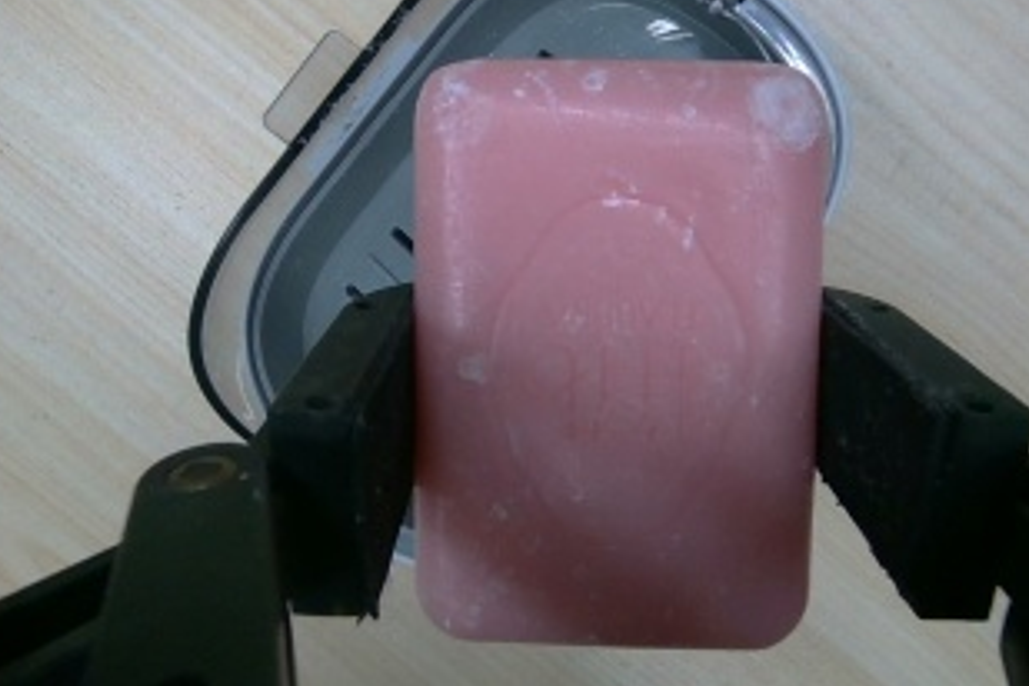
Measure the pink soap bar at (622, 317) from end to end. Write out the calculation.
Actual size ≈ 7.0 cm
Edge pixels: (622, 64), (622, 644)
Size in the image = 644 - 64 = 580 px
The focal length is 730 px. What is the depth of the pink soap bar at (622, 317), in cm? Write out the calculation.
Depth = focal length · actual size / size in the image = 730 · 7.0 / 580 = 8.8 cm
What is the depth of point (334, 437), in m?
0.068
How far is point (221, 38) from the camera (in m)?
0.183
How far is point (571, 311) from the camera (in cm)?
8.5
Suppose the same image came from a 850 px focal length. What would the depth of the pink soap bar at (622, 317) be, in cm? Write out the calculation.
Depth = focal length · actual size / size in the image = 850 · 7.0 / 580 = 10.3 cm
